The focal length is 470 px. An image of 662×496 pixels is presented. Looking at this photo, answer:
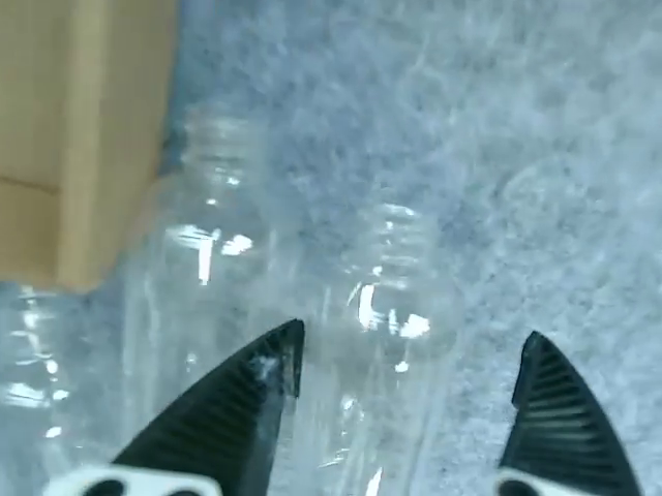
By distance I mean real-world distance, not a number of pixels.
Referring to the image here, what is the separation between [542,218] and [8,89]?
0.144 m

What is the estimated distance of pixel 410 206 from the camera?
129 millimetres

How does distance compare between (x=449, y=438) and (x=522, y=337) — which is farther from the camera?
(x=449, y=438)

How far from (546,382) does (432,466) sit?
0.094 m

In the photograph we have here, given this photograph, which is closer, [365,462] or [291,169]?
[291,169]

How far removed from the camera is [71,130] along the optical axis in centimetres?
8.0

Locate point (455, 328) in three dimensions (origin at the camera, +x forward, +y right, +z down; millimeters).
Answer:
(146, 35, 25)

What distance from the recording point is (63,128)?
12.1 cm

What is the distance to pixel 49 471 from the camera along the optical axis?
18.2 centimetres

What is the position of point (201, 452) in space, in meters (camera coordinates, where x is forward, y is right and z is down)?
(0.083, -0.025, 0.036)

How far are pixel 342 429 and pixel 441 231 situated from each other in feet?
0.264

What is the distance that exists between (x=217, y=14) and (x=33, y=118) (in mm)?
56

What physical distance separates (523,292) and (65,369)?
15.2 centimetres

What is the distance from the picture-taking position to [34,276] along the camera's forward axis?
3.62 inches

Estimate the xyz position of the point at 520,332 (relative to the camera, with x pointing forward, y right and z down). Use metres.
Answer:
(0.146, 0.056, 0.026)

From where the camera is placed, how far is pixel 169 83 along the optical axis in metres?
0.117

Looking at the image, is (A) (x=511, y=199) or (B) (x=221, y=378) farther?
(A) (x=511, y=199)

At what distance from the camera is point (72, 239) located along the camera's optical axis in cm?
8.8

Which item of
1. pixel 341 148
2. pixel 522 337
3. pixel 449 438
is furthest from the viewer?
pixel 449 438

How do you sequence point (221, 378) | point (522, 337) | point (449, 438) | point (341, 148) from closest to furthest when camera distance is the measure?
point (221, 378) → point (341, 148) → point (522, 337) → point (449, 438)

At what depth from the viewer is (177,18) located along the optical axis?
11.2 centimetres

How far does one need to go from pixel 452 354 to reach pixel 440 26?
3.80 inches

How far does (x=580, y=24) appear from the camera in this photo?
0.109 m
